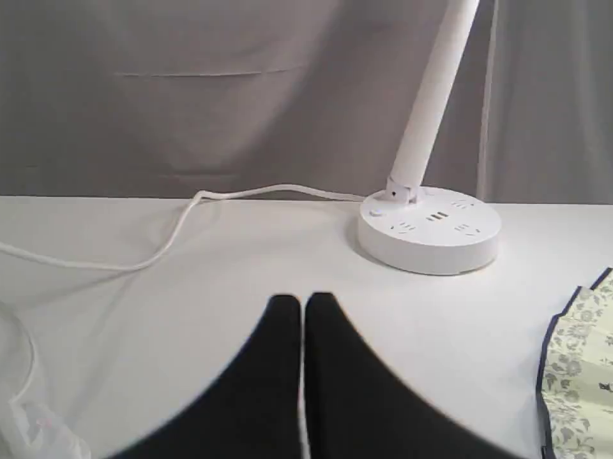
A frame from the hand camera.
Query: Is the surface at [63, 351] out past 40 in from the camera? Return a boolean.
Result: false
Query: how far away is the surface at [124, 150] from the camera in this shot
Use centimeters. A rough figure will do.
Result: Looks like 144 cm.
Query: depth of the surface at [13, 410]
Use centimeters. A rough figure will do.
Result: The camera is 31 cm from the surface at [13, 410].
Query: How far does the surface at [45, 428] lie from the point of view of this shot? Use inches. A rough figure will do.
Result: 13 in, roughly.
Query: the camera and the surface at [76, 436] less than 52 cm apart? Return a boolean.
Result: true
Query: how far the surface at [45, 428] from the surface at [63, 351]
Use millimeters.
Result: Straight line: 120 mm.
